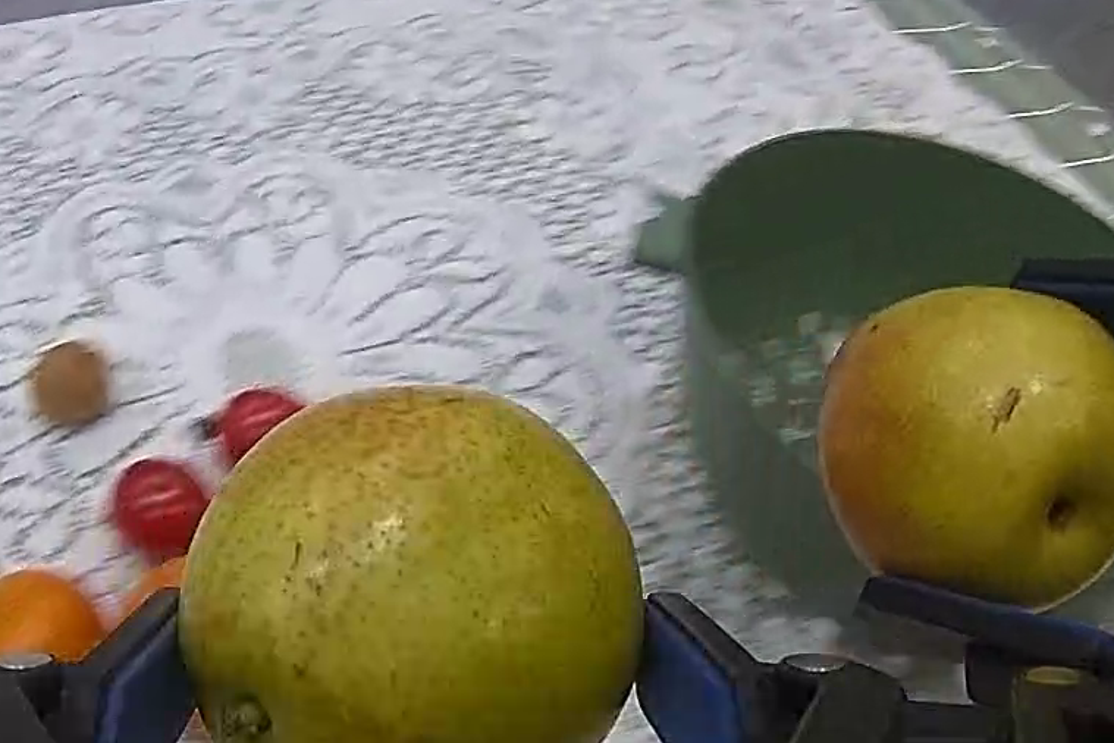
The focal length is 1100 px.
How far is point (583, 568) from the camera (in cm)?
12.7
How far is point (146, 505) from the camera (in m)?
0.302
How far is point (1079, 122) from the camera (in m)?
0.567
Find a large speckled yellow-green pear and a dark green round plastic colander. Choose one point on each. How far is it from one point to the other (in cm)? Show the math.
Large speckled yellow-green pear: pixel (410, 607), depth: about 11.8 cm
Dark green round plastic colander: pixel (818, 229), depth: about 36.8 cm
Difference in the image plane: about 15.6 cm
Depth difference = 36.8 - 11.8 = 25.0 cm
Total distance = sqrt(difference in the image plane^2 + depth difference^2) = sqrt(15.6^2 + 25.0^2) = 29.5 cm
